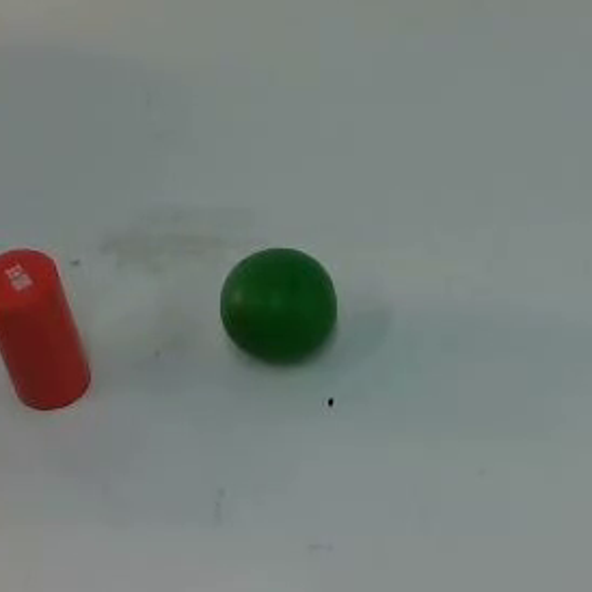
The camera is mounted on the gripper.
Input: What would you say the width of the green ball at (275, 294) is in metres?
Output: 0.04 m.
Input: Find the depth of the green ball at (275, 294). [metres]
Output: 0.49 m.
